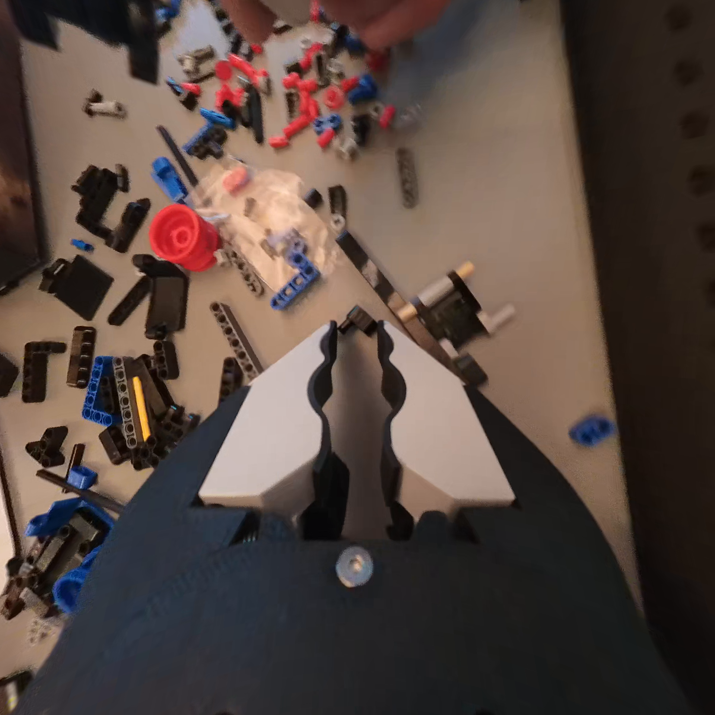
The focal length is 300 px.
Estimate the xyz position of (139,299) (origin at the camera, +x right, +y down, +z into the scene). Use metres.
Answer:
(-0.134, -0.035, 0.184)

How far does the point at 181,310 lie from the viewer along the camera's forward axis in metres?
0.176

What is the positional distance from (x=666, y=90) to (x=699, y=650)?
0.209 m

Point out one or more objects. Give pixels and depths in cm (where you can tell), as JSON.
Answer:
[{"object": "part-built black assembly", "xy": [450, 309], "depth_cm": 13.9}, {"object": "clear bag", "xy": [267, 228]}, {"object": "grey tabletop", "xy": [503, 193], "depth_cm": 14.6}]

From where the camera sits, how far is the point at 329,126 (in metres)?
0.161

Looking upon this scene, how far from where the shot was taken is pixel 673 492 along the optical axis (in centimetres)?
11.2

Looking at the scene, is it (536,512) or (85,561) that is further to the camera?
(85,561)

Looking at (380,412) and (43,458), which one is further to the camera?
(43,458)

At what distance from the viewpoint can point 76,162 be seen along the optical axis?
20.3 cm

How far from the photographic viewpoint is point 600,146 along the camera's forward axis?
127mm

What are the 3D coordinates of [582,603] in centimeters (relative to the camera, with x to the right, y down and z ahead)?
(3.6, 3.9, 4.8)

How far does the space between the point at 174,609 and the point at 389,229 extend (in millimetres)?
159

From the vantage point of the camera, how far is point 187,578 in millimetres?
48

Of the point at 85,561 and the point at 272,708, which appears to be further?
the point at 85,561

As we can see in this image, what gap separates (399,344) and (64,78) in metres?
0.306

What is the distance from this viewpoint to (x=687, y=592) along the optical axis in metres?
0.110

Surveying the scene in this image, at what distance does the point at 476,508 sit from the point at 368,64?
21.4cm

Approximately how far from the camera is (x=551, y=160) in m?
0.142
